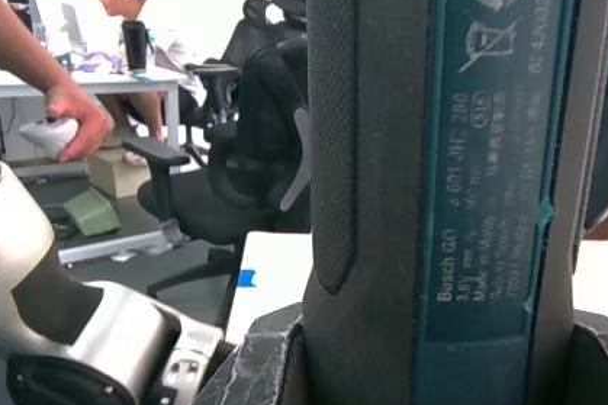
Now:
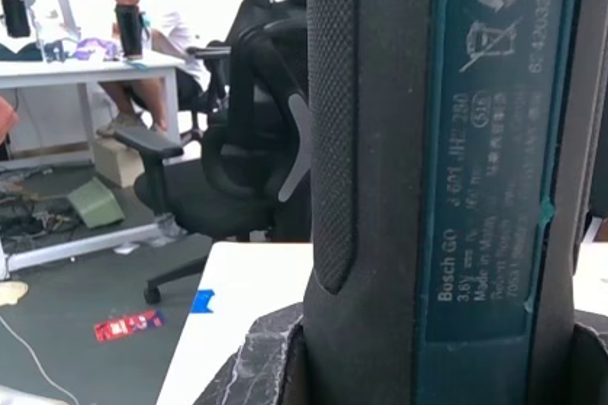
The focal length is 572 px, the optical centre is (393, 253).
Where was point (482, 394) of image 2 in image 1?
on the gripper
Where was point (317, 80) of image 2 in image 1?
on the gripper
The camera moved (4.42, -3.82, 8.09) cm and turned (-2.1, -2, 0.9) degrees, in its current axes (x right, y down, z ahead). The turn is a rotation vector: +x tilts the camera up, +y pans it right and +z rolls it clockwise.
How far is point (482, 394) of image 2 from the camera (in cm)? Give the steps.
Match in image 1: it moves with the camera, so can't triangulate
Depth by eye ≈ 7.1 cm
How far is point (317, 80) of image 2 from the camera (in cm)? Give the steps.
Match in image 1: it moves with the camera, so can't triangulate
Depth by eye ≈ 6.6 cm
